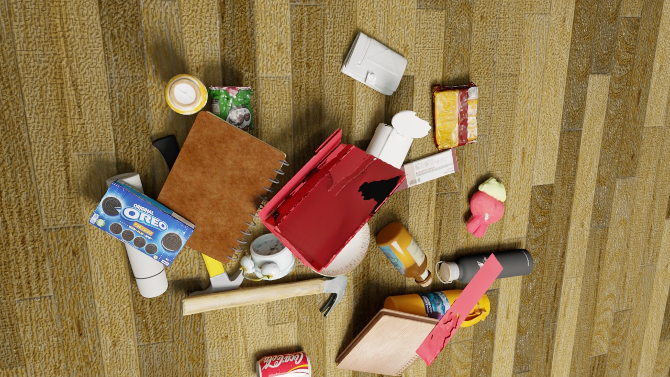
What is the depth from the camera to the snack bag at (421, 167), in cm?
100.6
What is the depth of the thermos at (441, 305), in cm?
106.1
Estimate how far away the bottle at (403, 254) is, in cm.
101.5
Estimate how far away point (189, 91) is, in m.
0.754
